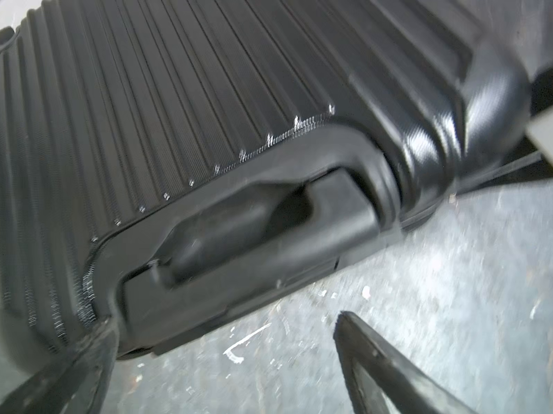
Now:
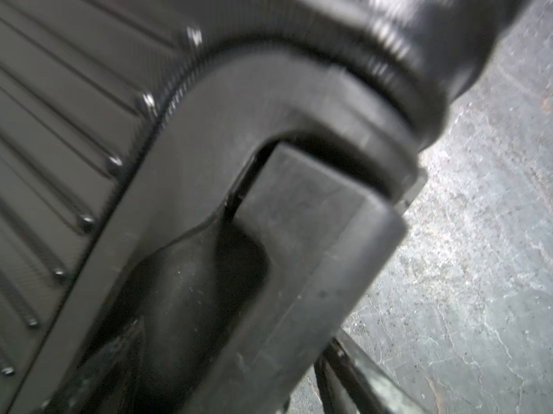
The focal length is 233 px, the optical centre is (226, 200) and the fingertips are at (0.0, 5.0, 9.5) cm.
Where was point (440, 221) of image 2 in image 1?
[412, 309]
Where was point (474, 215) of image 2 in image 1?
[440, 320]
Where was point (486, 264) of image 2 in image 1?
[431, 359]
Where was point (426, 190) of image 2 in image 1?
[412, 283]
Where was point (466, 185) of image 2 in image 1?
[444, 296]
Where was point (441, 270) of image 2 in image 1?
[396, 343]
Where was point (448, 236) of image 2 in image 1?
[413, 323]
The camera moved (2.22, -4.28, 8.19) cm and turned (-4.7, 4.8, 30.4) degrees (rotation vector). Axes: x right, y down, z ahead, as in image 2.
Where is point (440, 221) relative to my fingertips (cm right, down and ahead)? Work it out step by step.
Same point in image 1: (412, 309)
Lens distortion: small, but non-square pixels can throw off triangulation
Depth ≈ 22.3 cm
Right of the camera ≈ 20.6 cm
Down from the camera ≈ 1.9 cm
Offset = (right, down, depth) − fingertips = (20.6, 1.9, 22.3) − (0.0, 5.0, 9.5) = (20.6, -3.1, 12.8) cm
Would closing now pinch that exact spot? no
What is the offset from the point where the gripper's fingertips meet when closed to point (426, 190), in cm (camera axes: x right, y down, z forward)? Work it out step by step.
Same point in image 1: (412, 283)
Lens distortion: small
Corrected for the turn = (412, 283) rotated by (4.7, -4.8, -30.4) degrees = (391, 166)
Parallax in x = 391 − 426 = -35 px
Pixels from centre = 391 − 226 = 165 px
Depth = (focal length × move right − pixels from centre × move ahead) / parallax = (233 × 2.22 − 165 × 8.19) / (-35) = (517.26 − 1351.35) / (-35) = -834.09 / (-35) = 23.8 cm
Right of the camera = (x − centre x) × depth / focal length = (426 − 226) × 23.8 / 233 = 20.4 cm
Down from the camera = (y − centre y) × depth / focal length = (190 − 200) × 23.8 / 233 = -1.0 cm
Offset = (right, down, depth) − fingertips = (20.4, -1.0, 23.8) − (0.0, 5.0, 9.5) = (20.4, -6.0, 14.3) cm
Would closing now pinch that exact spot? no
